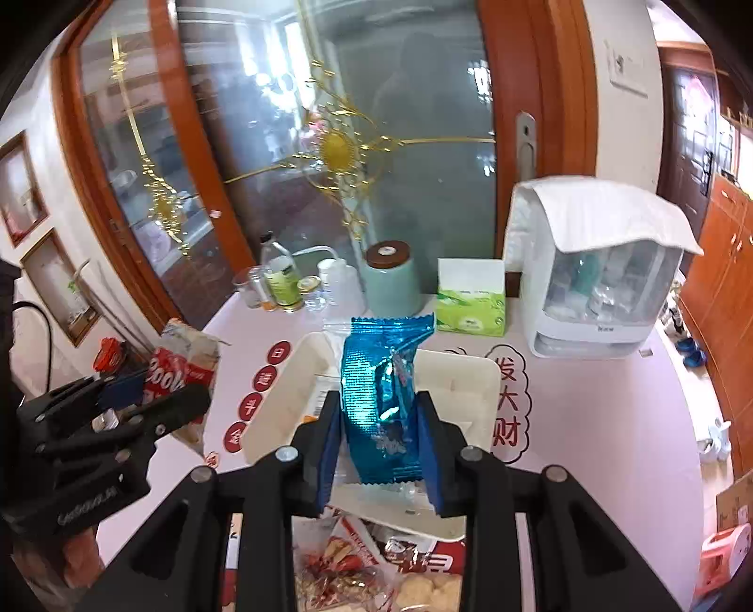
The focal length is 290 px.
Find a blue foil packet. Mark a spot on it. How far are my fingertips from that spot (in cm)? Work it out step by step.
Where the fingertips would meet: pixel (379, 403), depth ≈ 12.9 cm
Blue foil packet: pixel (380, 347), depth ≈ 10.6 cm
Ahead = object depth - fingertip depth = 10.6 - 12.9 = -2.3 cm
Right of the fingertips ≈ 0.0 cm
Down from the fingertips ≈ -2.8 cm
Total distance = √(ahead² + right² + down²) = √((-2.3)² + 0.0² + (-2.8)²) = 3.6 cm
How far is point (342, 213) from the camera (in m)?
0.57
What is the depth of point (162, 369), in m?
0.14
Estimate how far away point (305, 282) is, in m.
0.62
